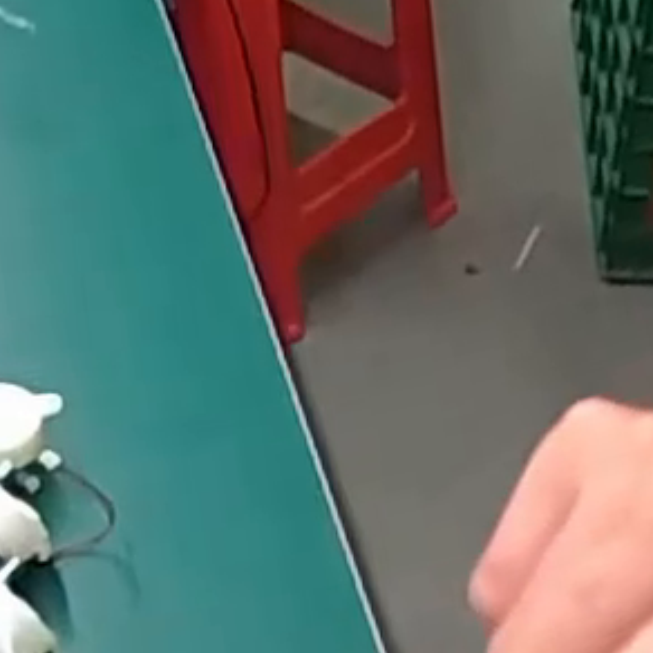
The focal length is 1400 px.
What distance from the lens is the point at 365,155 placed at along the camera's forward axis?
1560mm

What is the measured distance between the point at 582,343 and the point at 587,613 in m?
1.447

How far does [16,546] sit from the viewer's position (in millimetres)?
433

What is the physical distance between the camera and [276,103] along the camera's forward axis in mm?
1490

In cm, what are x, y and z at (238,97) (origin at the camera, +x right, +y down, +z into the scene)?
(-8.8, -23.2, 145.7)

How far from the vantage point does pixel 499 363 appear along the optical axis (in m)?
1.619

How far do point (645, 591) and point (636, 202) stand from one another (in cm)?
137.7

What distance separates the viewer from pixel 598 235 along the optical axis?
1638mm

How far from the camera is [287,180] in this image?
152.4cm

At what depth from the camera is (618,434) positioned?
270 mm

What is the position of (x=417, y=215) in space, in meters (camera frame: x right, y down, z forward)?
(0.106, -0.128, 1.635)

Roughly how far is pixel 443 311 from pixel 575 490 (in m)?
1.347

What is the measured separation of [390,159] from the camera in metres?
1.575

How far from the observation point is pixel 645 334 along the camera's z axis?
5.436ft

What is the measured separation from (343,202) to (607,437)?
1.316 m

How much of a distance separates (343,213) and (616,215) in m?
0.308

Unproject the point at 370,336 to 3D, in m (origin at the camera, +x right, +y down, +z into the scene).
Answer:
(0.049, 0.011, 1.568)
